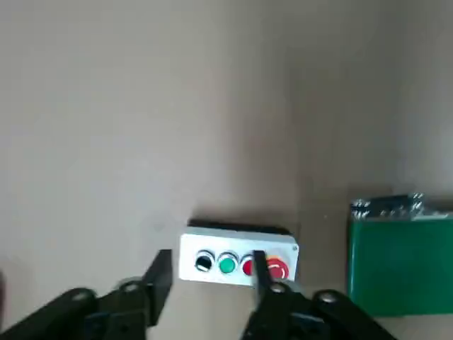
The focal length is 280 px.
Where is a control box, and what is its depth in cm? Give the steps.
Pixel: (216, 249)
Edge pixels: (180, 249), (296, 259)
Size in the image = √((296 - 180)² + (259 - 249)²) = 116 px
True size ≈ 16.9 cm
Distance from the camera = focal length × true size / size in the image = 280 × 16.9 / 116 = 40.8 cm
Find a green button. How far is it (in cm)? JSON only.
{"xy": [227, 265], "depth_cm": 38.7}
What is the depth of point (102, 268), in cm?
46.8
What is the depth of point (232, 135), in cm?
43.4
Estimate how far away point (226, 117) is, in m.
0.429
